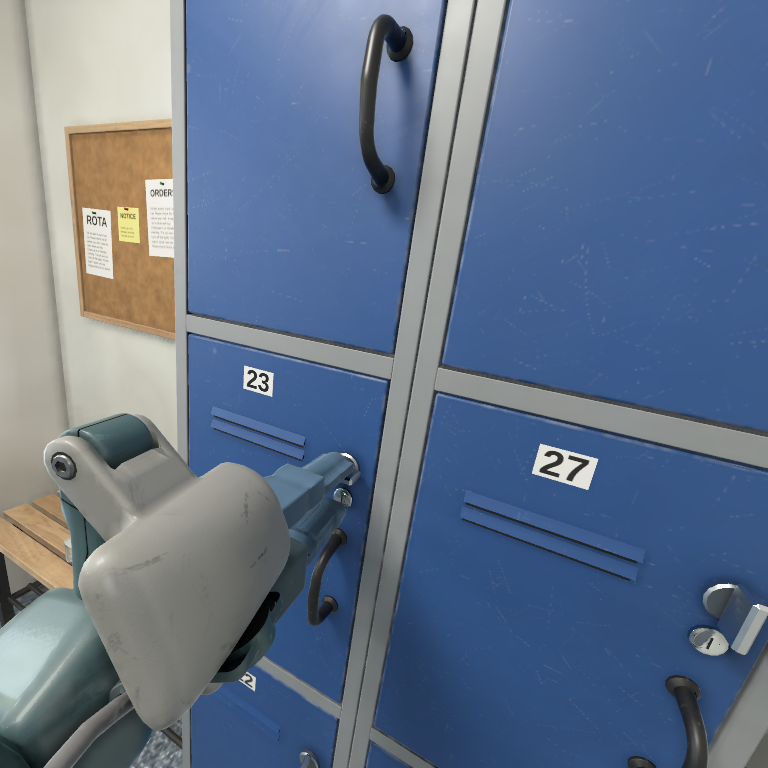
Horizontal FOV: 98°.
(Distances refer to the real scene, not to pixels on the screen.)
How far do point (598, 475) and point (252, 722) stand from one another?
0.587 m

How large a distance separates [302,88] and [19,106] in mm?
1547

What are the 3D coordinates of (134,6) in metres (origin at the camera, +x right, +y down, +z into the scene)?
(-0.673, -1.019, 0.893)

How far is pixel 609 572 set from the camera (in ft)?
0.837

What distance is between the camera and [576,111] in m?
0.213

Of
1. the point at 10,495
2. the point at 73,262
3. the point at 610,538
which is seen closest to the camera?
the point at 610,538

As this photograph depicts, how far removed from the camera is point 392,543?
32.8 cm

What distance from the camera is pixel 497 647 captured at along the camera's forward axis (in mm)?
304

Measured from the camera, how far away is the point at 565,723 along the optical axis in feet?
0.957

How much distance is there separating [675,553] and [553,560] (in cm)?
8.1

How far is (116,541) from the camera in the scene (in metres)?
0.096

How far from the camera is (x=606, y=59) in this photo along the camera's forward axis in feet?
0.667

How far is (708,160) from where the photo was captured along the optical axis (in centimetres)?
19.4

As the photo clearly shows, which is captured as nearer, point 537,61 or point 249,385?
point 537,61

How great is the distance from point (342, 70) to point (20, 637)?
385mm

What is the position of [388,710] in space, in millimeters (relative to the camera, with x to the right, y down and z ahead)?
(5, 366, 371)

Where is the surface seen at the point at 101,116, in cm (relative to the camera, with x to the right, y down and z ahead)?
(-86.5, -81.9, 101.3)

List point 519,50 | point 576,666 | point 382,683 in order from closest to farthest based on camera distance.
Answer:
1. point 519,50
2. point 576,666
3. point 382,683

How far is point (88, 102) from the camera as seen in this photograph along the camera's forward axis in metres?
1.024

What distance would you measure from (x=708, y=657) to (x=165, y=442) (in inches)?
15.04

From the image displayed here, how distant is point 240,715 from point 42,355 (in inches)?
58.96

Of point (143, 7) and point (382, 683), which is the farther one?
point (143, 7)
